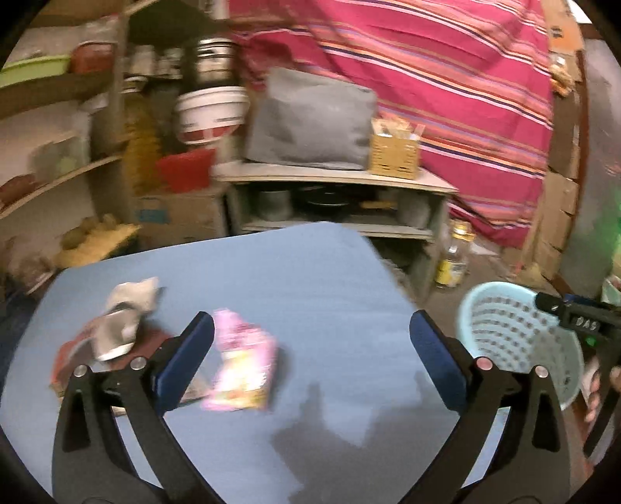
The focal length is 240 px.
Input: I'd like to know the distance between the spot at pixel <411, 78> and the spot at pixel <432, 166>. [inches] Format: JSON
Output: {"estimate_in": 16.4}
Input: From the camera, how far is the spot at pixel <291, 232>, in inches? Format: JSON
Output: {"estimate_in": 19.2}
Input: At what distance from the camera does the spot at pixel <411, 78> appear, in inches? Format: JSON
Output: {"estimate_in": 30.3}
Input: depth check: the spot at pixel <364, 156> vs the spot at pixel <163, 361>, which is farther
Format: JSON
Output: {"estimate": "spot at pixel <364, 156>"}
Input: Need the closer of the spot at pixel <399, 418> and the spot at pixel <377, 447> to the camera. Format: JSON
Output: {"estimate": "spot at pixel <377, 447>"}
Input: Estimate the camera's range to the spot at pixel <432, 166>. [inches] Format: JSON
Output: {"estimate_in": 37.3}
